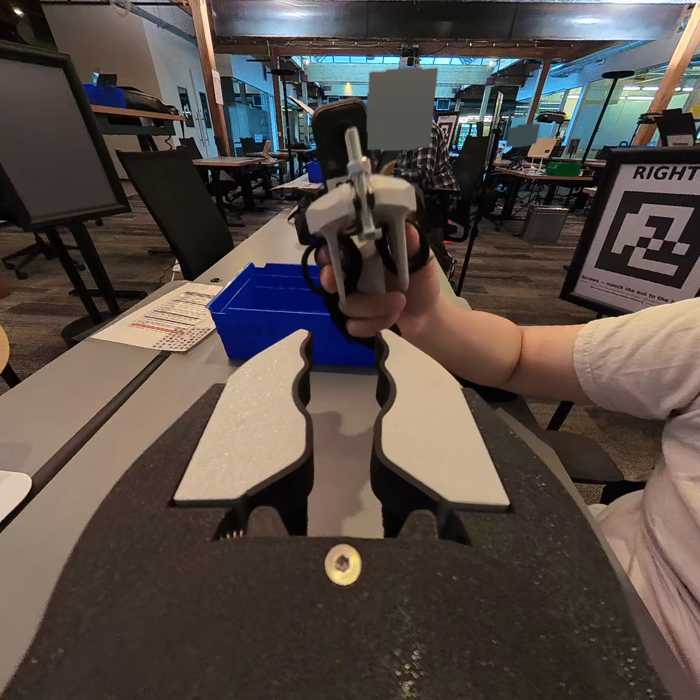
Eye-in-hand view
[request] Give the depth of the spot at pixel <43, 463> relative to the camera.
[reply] 34.0 centimetres
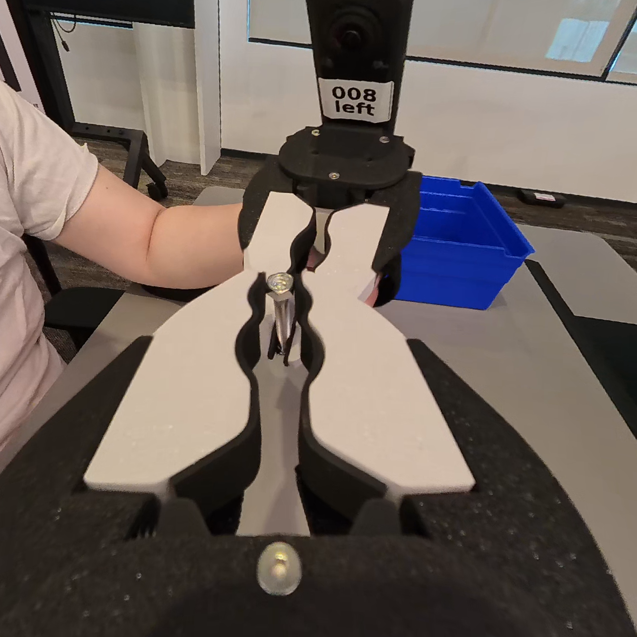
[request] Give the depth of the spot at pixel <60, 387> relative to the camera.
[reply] 35.2 centimetres
